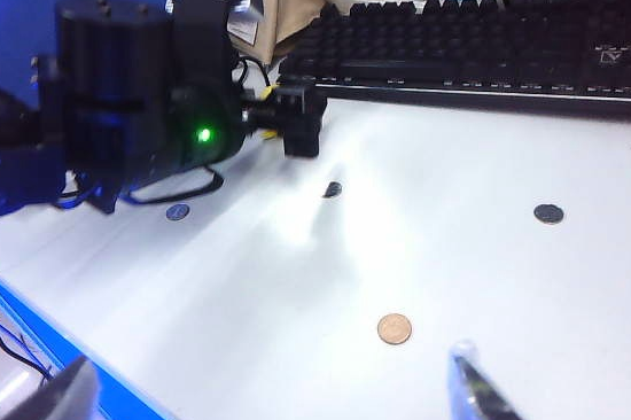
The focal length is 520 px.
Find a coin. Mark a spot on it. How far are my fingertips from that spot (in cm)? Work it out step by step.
Where the fingertips would meet: pixel (271, 361), depth ≈ 9.6 cm
Coin: pixel (394, 327), depth ≈ 31.4 cm
Forward = object depth − fingertip depth = 31.4 − 9.6 = 21.8 cm
Right of the fingertips ≈ 5.3 cm
Down from the fingertips ≈ 6.5 cm
Distance = √(forward² + right² + down²) = √(21.8² + 5.3² + 6.5²) = 23.4 cm
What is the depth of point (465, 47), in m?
0.477
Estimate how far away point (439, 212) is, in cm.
37.9
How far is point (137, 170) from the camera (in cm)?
30.7
